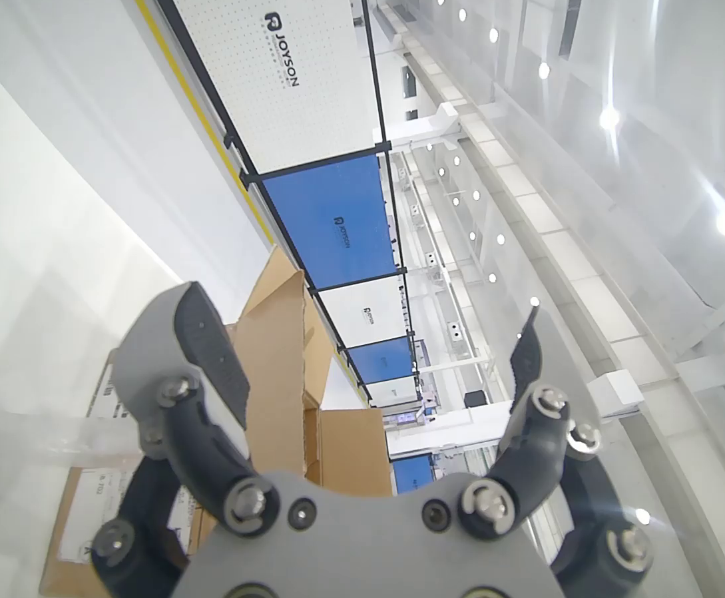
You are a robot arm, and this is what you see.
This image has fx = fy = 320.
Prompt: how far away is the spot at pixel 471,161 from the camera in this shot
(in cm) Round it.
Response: 712 cm

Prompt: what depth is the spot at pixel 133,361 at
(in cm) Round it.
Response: 8 cm

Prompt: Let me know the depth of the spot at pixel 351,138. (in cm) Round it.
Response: 221 cm

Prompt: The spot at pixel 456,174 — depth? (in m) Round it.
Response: 7.65 m

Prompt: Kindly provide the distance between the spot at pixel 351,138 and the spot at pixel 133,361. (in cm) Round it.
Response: 242 cm

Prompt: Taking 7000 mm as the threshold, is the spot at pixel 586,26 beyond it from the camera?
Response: no

